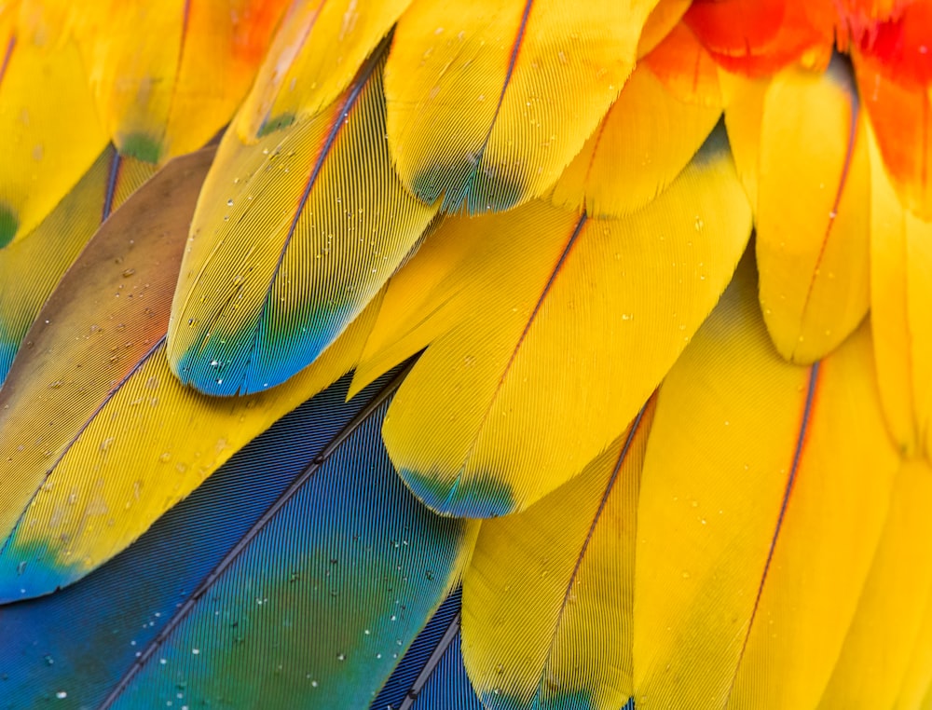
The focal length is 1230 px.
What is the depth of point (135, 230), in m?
0.184
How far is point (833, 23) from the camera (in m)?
0.181
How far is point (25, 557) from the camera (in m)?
0.161
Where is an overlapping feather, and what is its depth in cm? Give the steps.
Pixel: (547, 330)
Opposite edges: (393, 458), (737, 182)
Apparent span = √((737 - 393)² + (458 - 182)²) = 441 px
Actual span ≈ 6.2 cm
Distance = focal length · actual span / apparent span = 1230 · 6.2 / 441 = 17.3 cm
